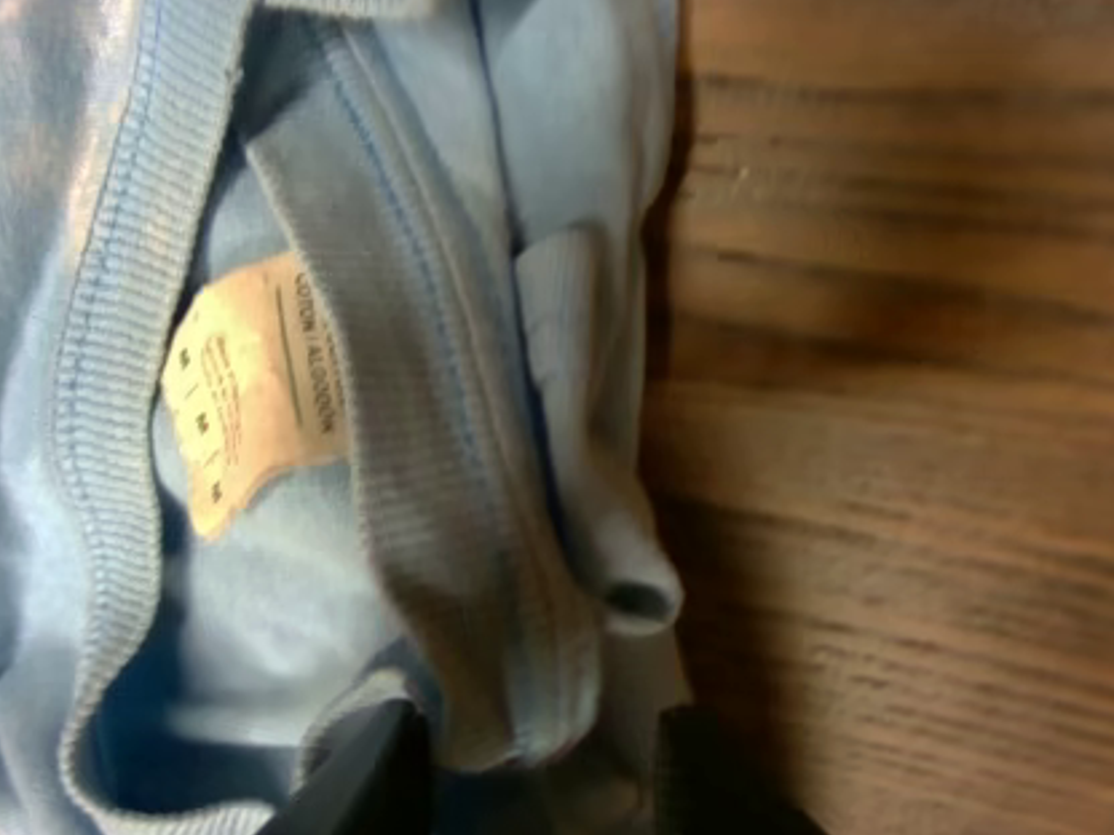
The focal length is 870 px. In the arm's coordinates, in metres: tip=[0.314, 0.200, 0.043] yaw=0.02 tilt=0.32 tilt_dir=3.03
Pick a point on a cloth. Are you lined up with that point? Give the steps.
Cloth: pixel (14, 137)
Where the gripper would land: (582, 650)
Error right in the picture ≈ -0.088 m
Error up in the picture ≈ 0.060 m
Picture right, in the arm's axes = (cos(yaw), sin(yaw)) = (cos(0.02), sin(0.02)) = (1.000, 0.020)
Picture up, in the arm's axes = (-sin(yaw), cos(yaw)) = (-0.020, 1.000)
Move = error right × picture right + error up × picture up = -0.088 × (1.000, 0.020) + 0.060 × (-0.020, 1.000) = (-0.089, 0.058) m
Goal = tip + move = (0.314, 0.200) + (-0.089, 0.058) = (0.225, 0.258) m
Length of the move = √((-0.089)² + 0.058²) = 0.106 m
Lined up (within 0.02 m)? 0.106 ≥ 0.02, so no
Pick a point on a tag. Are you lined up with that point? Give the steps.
Tag: pixel (253, 384)
Where the gripper would land: (582, 650)
Error right in the picture ≈ -0.045 m
Error up in the picture ≈ 0.030 m
Picture right, in the arm's axes = (cos(yaw), sin(yaw)) = (cos(0.02), sin(0.02)) = (1.000, 0.020)
Picture up, in the arm's axes = (-sin(yaw), cos(yaw)) = (-0.020, 1.000)
Move = error right × picture right + error up × picture up = -0.045 × (1.000, 0.020) + 0.030 × (-0.020, 1.000) = (-0.046, 0.029) m
Goal = tip + move = (0.314, 0.200) + (-0.046, 0.029) = (0.268, 0.229) m
Length of the move = √((-0.046)² + 0.029²) = 0.054 m
Lined up (within 0.02 m)? 0.054 ≥ 0.02, so no
